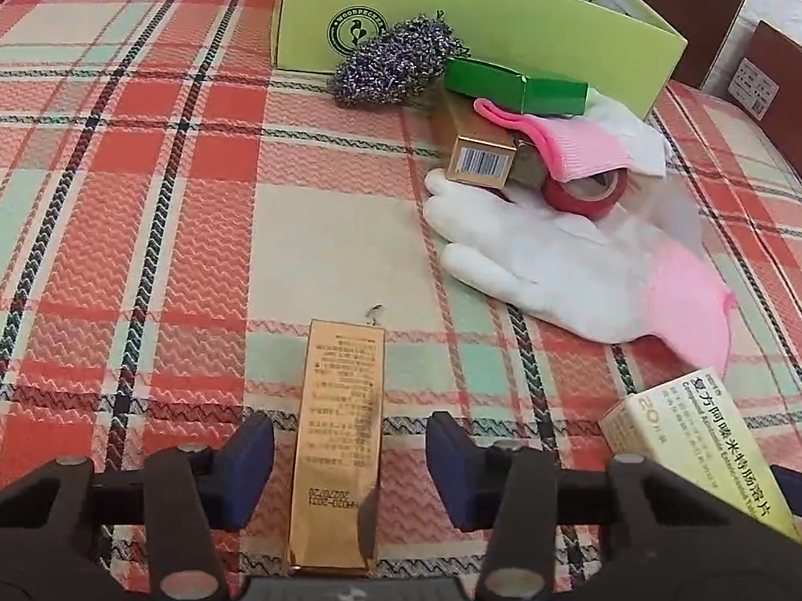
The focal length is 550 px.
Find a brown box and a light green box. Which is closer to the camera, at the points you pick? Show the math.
Brown box: pixel (340, 429), depth: about 13.9 cm
Light green box: pixel (529, 6), depth: about 29.1 cm
Comparison: 13.9 < 29.1
Closer to the camera: brown box
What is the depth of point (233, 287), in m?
0.21
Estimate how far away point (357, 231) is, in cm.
24.7
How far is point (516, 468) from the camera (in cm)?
9.2
